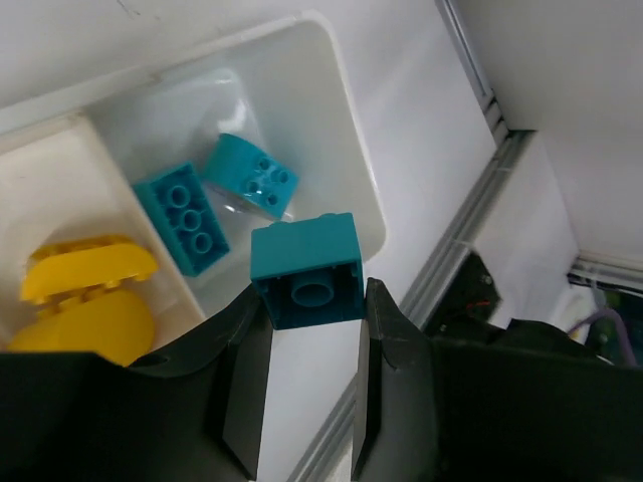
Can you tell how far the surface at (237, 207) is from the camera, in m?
about 0.280 meters
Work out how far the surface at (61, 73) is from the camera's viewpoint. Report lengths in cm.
about 20.6 centimeters
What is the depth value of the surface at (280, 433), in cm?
about 9.0 centimeters
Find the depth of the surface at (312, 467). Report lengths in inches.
about 14.1 inches
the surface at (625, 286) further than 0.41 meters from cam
yes
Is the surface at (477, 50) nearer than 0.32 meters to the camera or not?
no
